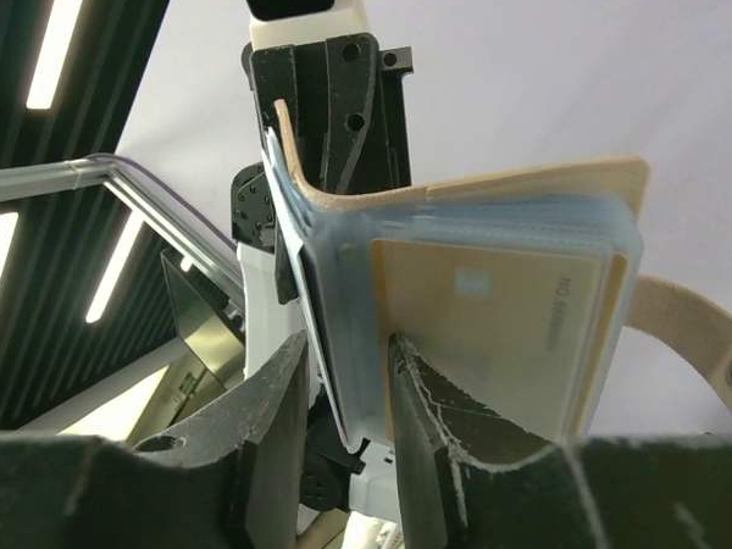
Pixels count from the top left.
Relative to the camera, the point at (232, 42) sits at a depth of 72 cm.
The estimated depth of the point at (559, 426) from the camera is 15 cm.
Behind the point at (399, 414), at a greater camera distance, sits the point at (95, 64), by 210 cm.
